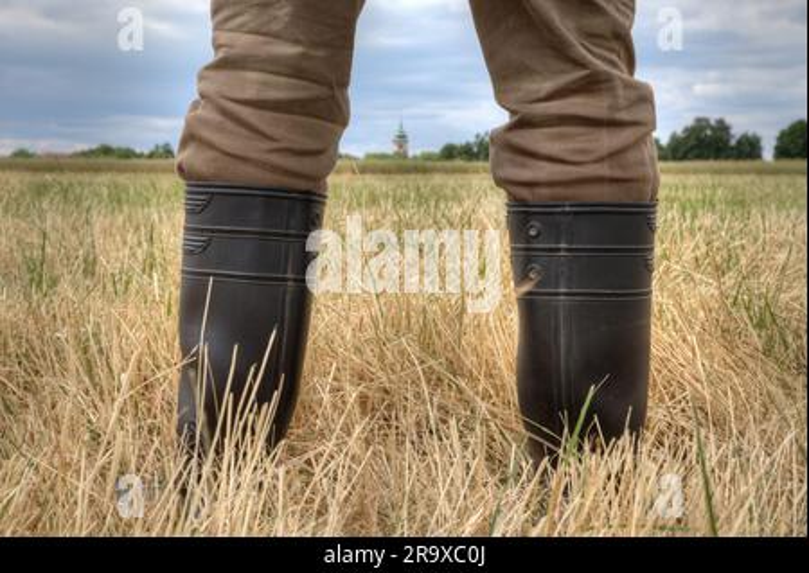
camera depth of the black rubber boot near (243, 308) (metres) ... 1.9
